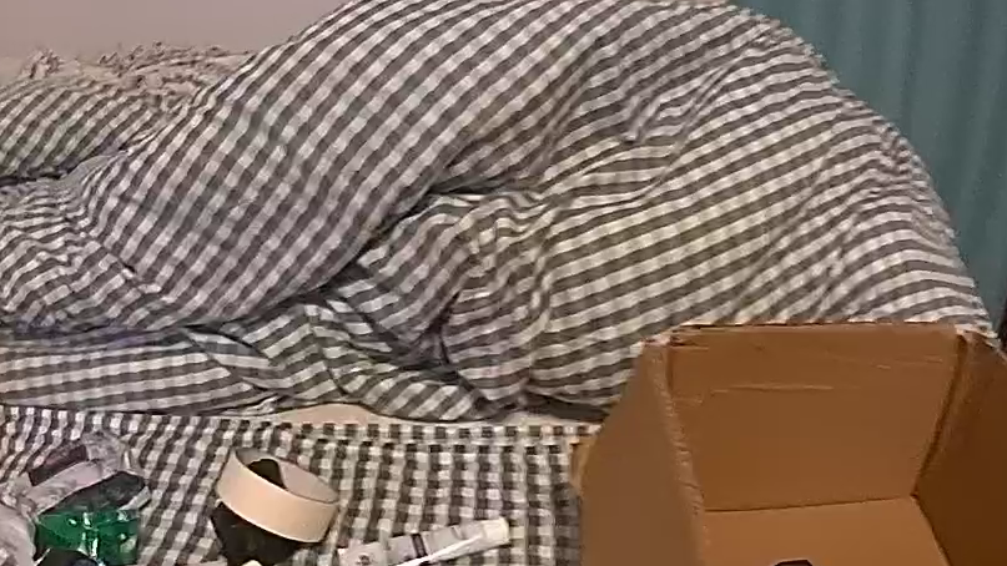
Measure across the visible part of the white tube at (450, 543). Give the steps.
Real size ≈ 11.8 cm
Opposite edges: (339, 565), (511, 532)
Apparent size = √((511 − 339)² + (565 − 532)²) = 175 px
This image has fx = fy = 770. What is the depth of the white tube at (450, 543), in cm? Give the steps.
Distance = focal length × real size ÷ apparent size = 770 × 11.8 ÷ 175 = 51.9 cm
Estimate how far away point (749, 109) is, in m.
0.60
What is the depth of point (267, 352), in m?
0.65
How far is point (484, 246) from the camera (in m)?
0.57
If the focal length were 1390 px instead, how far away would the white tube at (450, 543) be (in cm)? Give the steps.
Distance = focal length × real size ÷ apparent size = 1390 × 11.8 ÷ 175 = 93.7 cm
